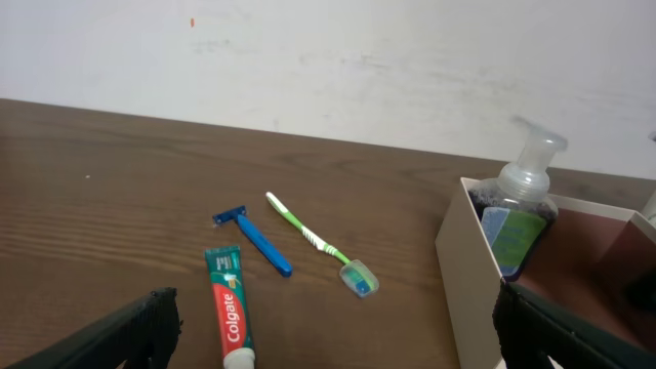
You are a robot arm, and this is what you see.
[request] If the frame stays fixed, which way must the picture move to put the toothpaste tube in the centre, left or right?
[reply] right
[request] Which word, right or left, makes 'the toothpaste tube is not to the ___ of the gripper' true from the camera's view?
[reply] right
